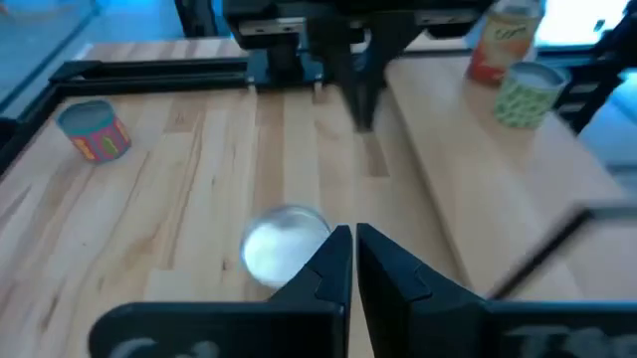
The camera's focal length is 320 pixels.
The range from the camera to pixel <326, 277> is 6.8 centimeters.
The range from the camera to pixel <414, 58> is 52.3 centimeters.
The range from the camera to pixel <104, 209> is 37.3 centimeters.
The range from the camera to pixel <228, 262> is 32.8 centimeters.
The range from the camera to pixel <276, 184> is 39.9 centimeters.
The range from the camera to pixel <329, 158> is 43.0 centimeters.
